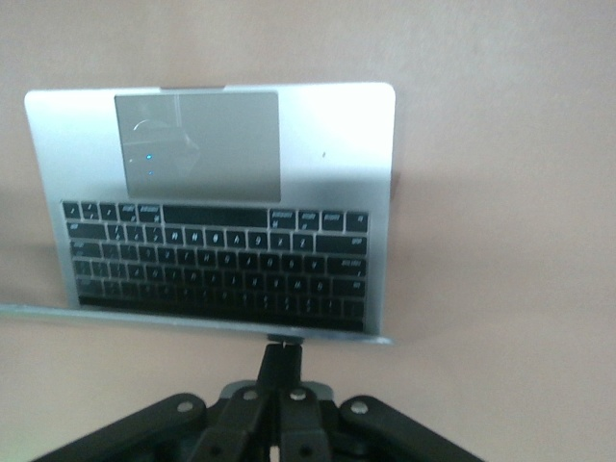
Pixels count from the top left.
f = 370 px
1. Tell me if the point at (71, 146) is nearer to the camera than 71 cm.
Yes.
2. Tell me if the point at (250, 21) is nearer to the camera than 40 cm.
Yes.
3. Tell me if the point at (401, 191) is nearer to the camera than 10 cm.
No.
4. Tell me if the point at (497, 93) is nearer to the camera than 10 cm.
No.
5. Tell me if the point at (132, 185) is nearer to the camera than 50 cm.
Yes.
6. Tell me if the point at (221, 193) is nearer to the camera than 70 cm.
Yes.
